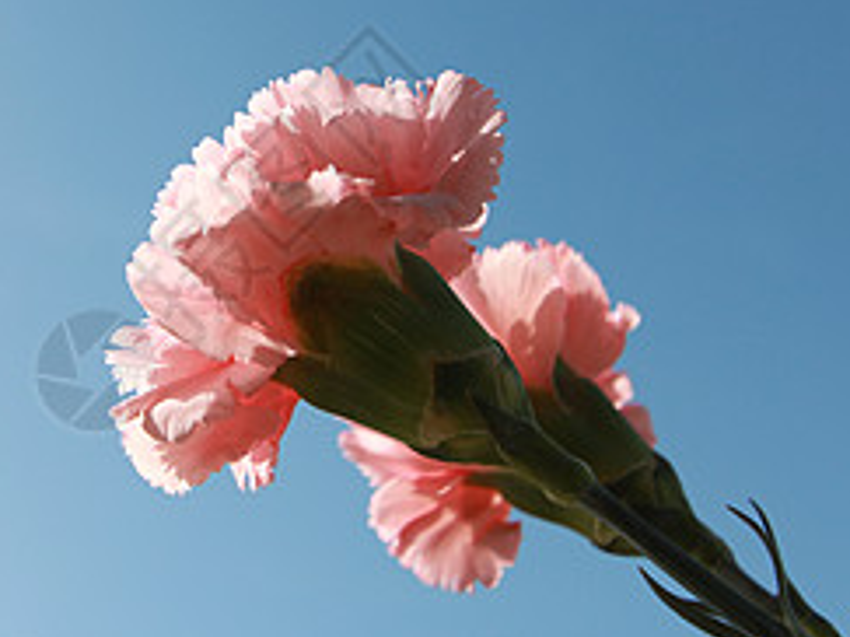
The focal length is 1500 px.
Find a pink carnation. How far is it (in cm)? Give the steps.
Location: (278, 229)
Endpoints: (124, 442), (442, 75)
Span in the image = √((442 − 124)² + (442 − 75)²) = 486 px
Physical span ≈ 5.8 cm
Depth = focal length × physical span / span in the image = 1500 × 5.8 / 486 = 17.9 cm
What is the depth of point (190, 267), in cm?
17.3
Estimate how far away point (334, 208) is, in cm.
17.2
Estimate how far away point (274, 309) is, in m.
0.177
